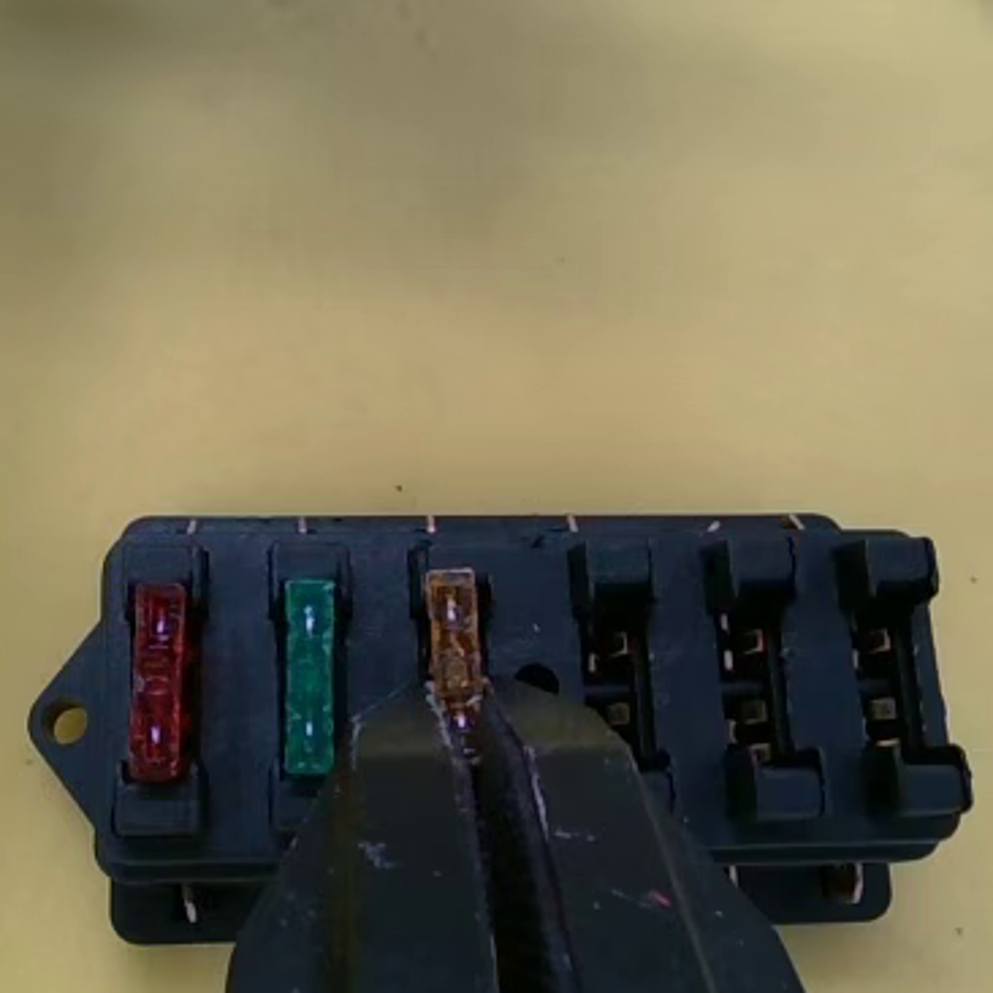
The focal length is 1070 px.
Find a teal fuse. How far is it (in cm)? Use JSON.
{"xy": [307, 600], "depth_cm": 11.4}
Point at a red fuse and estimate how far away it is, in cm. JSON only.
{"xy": [158, 606], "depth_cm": 11.2}
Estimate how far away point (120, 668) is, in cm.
11.5
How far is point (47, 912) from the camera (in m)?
0.129
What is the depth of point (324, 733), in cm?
11.1
